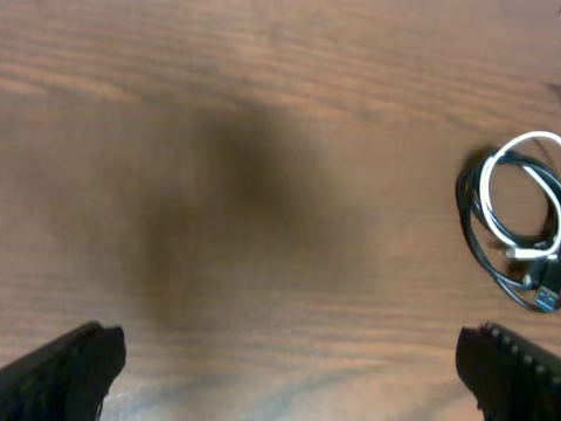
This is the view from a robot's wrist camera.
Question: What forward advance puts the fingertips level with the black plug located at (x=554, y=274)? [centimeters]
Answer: 15.6 cm

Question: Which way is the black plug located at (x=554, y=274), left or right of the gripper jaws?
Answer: right

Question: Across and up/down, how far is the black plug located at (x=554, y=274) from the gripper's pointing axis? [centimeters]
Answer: 19.1 cm to the right and 9.0 cm down

